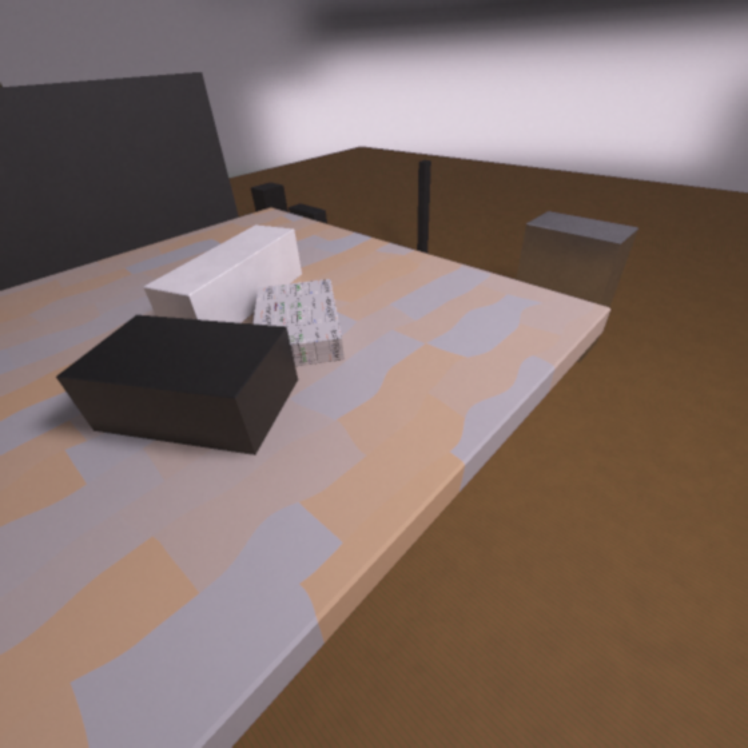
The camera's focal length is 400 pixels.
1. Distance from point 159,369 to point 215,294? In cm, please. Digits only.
12
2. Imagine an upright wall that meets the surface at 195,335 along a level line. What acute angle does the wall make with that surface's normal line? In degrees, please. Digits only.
0
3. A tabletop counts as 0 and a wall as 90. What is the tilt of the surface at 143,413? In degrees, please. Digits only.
90
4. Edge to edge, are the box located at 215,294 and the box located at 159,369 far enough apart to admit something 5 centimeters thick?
No
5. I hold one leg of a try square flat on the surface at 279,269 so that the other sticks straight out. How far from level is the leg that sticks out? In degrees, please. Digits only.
0
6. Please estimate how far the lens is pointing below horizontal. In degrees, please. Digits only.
39
